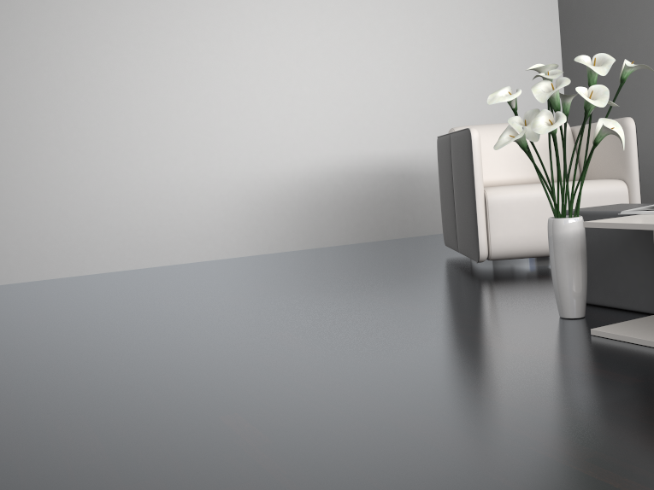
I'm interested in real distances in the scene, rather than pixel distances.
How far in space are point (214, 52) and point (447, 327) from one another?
2.97 metres

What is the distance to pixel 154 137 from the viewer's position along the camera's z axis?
456 cm

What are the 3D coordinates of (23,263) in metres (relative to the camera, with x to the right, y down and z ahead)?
(-1.71, 0.10, 4.29)

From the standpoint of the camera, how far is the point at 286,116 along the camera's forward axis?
4.93 metres

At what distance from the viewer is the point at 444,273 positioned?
11.5 ft

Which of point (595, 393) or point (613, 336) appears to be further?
point (613, 336)

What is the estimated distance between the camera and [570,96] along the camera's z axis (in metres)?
2.27

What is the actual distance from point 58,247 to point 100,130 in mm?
726

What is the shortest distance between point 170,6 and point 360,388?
11.4 ft

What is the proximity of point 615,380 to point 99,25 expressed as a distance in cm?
370

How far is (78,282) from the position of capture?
4.14m

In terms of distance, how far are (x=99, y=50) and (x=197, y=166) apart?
91 cm

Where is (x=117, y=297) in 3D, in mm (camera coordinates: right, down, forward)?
(-951, 235, 3462)

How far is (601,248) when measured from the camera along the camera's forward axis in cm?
245

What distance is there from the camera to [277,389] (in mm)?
1805

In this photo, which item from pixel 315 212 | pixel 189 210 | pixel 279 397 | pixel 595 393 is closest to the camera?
pixel 595 393

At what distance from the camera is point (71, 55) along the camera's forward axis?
14.2 ft

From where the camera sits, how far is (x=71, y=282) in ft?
13.6

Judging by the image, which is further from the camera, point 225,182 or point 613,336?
point 225,182

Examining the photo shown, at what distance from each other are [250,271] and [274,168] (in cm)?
108

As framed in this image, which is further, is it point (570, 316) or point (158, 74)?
point (158, 74)

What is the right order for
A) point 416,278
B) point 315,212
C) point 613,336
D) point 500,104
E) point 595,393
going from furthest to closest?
point 500,104 → point 315,212 → point 416,278 → point 613,336 → point 595,393

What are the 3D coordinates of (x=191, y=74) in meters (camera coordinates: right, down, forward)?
(-0.85, -1.07, 4.64)
